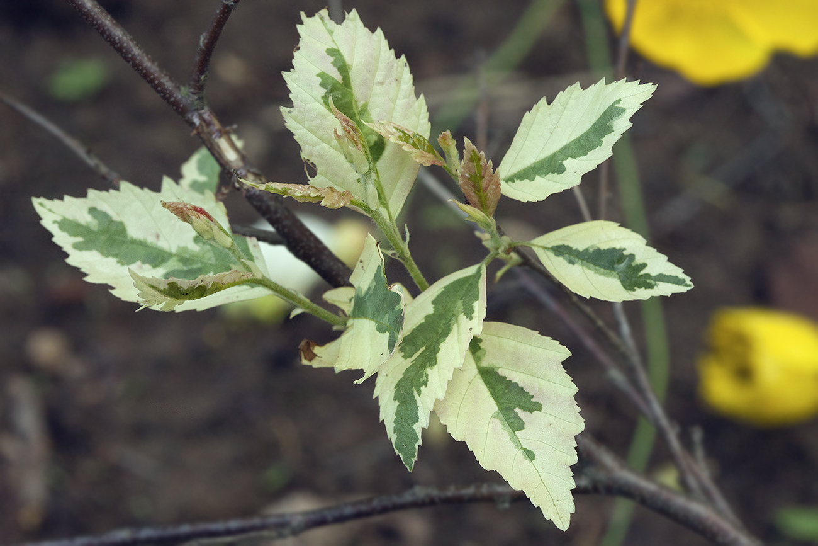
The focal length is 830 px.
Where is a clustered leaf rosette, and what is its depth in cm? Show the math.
Pixel: (383, 314)
Edges: (34, 201), (682, 290)
Span in pixels = √((682 - 34)² + (290 - 201)²) = 654 px
Real span ≈ 12.5 cm
Distance from the camera = focal length × real span / span in pixels = 830 × 12.5 / 654 = 15.9 cm
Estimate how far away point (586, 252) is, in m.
0.158
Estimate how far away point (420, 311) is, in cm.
16.0
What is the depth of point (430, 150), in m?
0.154
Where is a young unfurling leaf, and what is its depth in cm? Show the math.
Pixel: (360, 100)
Edges: (321, 11), (392, 215)
Span in pixels = √((392 - 321)² + (215 - 11)²) = 216 px
Real span ≈ 4.2 cm
Distance from the camera = focal length × real span / span in pixels = 830 × 4.2 / 216 = 16.1 cm
